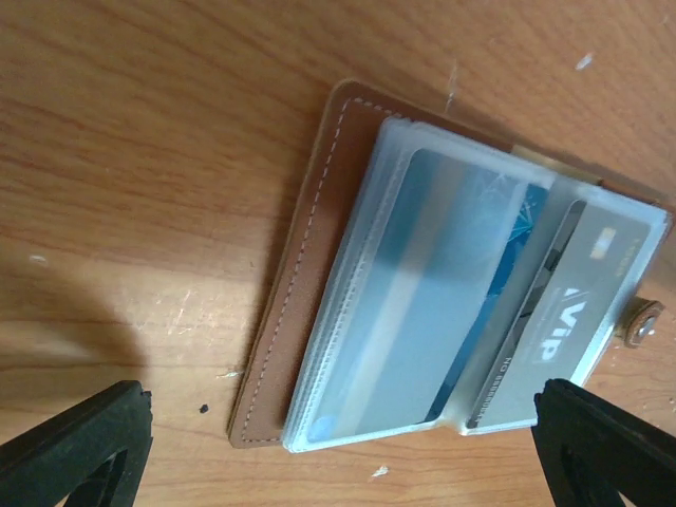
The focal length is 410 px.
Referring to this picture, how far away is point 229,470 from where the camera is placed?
126 mm

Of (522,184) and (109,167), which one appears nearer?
(109,167)

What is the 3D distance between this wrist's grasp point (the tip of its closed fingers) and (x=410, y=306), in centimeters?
3.2

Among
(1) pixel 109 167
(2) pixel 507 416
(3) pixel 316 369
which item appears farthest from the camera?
(2) pixel 507 416

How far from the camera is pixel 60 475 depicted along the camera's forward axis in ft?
0.220

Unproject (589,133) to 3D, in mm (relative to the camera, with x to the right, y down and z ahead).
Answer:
(83, -39, 133)

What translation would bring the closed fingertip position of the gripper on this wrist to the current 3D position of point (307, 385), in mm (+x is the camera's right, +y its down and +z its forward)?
(-8, 0, 15)

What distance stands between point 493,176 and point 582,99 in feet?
0.165

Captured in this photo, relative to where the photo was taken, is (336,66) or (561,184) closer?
(336,66)

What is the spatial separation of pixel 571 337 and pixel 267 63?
0.466 ft

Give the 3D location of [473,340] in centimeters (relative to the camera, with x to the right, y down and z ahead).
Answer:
(4.4, 2.7, 13.0)

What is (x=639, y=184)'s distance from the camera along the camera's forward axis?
0.156m

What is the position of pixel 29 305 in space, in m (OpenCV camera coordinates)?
(-0.063, 0.011, 0.085)

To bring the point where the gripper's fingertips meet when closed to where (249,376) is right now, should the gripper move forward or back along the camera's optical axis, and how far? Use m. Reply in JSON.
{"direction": "forward", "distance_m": 0.018}

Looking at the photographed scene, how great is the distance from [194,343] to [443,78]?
0.092 metres

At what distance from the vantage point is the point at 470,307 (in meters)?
0.122

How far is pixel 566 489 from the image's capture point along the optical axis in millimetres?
82

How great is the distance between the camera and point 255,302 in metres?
0.107

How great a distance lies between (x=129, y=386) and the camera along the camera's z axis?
8.9 centimetres

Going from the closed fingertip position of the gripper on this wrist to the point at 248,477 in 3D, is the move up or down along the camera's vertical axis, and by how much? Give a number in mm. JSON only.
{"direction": "down", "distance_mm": 36}

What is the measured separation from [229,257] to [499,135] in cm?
8.2

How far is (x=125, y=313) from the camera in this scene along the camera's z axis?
0.093 m

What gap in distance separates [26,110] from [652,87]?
176 millimetres

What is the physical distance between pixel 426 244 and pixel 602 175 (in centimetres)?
8.6

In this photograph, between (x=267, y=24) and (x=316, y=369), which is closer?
(x=267, y=24)

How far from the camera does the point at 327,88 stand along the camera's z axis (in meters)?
0.093

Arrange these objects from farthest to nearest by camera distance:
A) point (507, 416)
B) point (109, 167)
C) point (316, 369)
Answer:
point (507, 416)
point (316, 369)
point (109, 167)
